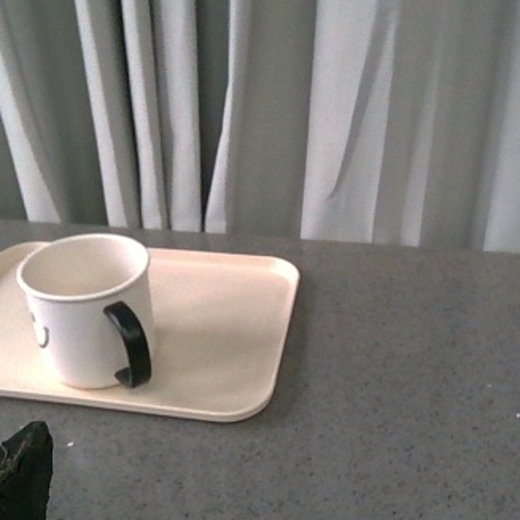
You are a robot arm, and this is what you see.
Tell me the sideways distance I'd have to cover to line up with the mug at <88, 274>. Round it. 15 centimetres to the left.
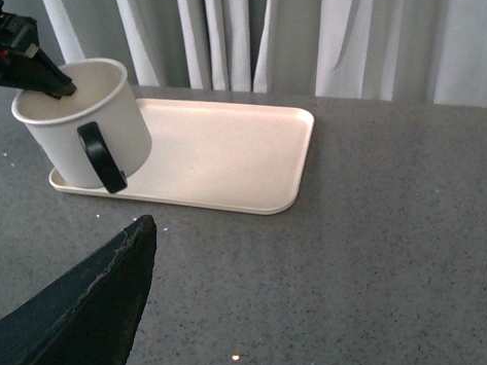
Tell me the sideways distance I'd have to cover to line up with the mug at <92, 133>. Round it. 18 centimetres to the left.
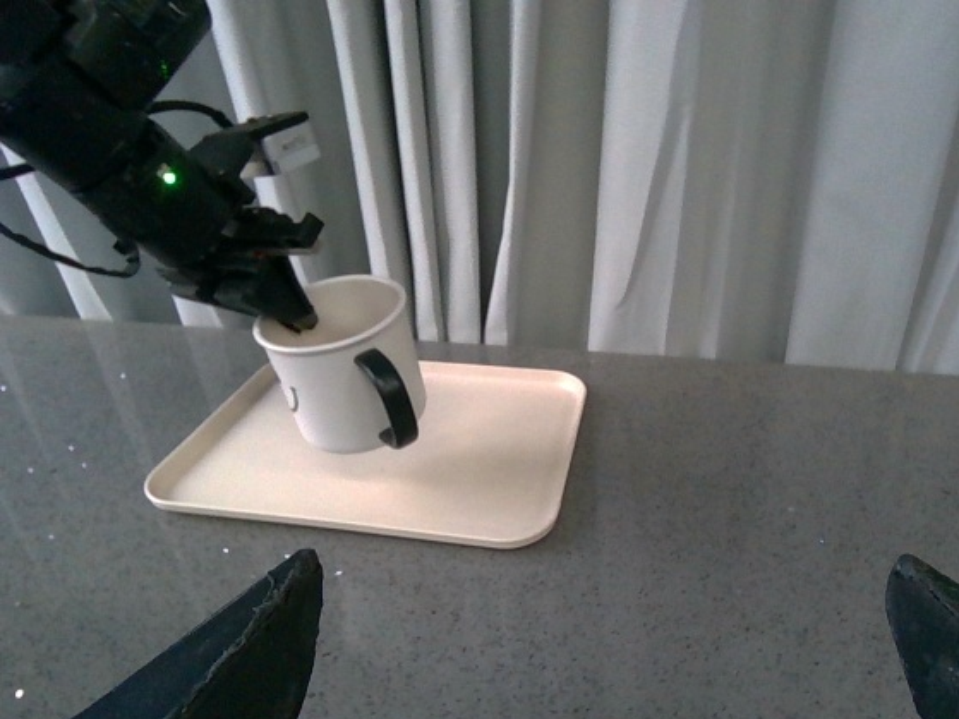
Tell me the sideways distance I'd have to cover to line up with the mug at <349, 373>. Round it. 13 centimetres to the left.
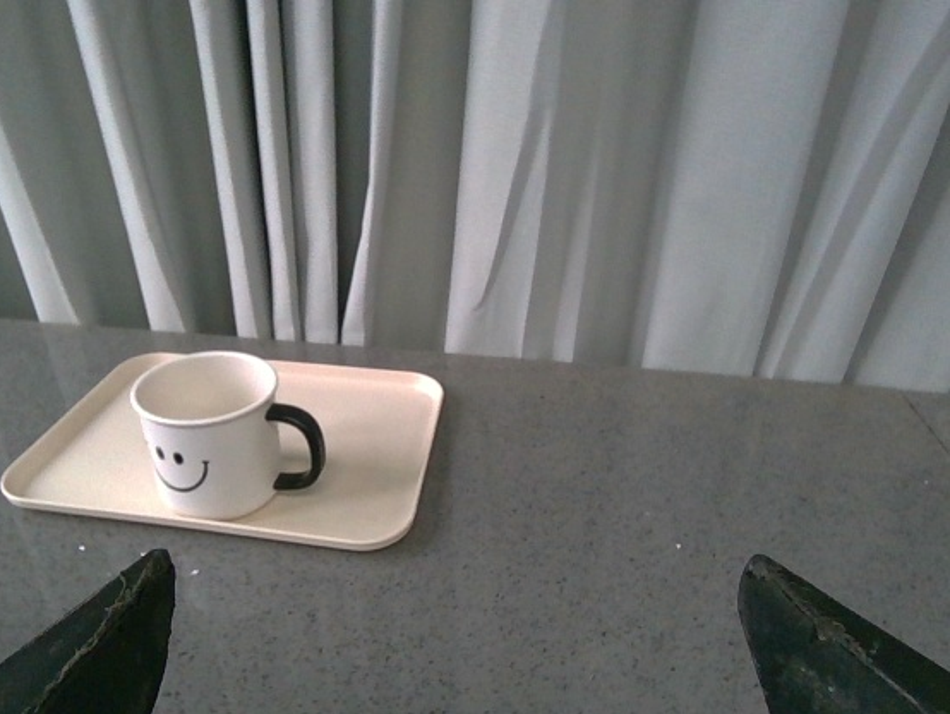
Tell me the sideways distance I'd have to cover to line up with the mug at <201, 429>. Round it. 13 centimetres to the left.
